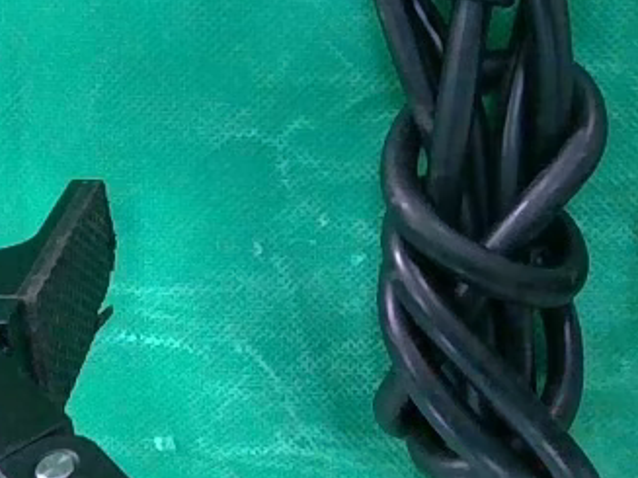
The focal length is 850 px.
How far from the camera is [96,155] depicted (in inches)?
6.75

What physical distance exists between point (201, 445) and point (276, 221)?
53 millimetres

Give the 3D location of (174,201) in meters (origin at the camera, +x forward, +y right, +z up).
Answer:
(0.171, -0.029, 0.008)

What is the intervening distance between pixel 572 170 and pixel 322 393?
0.238 feet

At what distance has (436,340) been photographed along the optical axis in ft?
0.449

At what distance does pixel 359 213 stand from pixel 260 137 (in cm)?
2.4

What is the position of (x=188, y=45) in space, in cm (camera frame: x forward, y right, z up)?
(16.2, -2.5, 3.7)

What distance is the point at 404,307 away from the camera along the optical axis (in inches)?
5.52

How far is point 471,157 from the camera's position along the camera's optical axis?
0.139m

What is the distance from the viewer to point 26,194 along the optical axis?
177mm

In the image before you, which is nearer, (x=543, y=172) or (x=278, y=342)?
(x=543, y=172)

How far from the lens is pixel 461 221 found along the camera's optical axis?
141 mm

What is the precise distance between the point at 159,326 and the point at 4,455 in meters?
0.088

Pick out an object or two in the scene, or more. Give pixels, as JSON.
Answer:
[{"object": "data cable", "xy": [484, 254]}]

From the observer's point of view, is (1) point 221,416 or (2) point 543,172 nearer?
(2) point 543,172

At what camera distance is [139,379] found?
18.3 cm

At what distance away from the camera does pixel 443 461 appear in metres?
0.148
